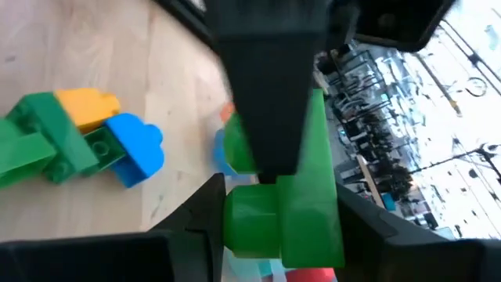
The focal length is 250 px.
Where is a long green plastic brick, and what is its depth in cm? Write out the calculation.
Location: (282, 224)
Edge pixels: (233, 190), (334, 178)
Span in the image = √((334 - 233)² + (190 - 178)²) = 102 px
True span ≈ 3.4 cm
Depth = focal length · true span / span in the image = 250 · 3.4 / 102 = 8.3 cm
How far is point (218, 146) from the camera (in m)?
0.377
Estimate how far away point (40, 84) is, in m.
0.213
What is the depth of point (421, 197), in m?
3.934
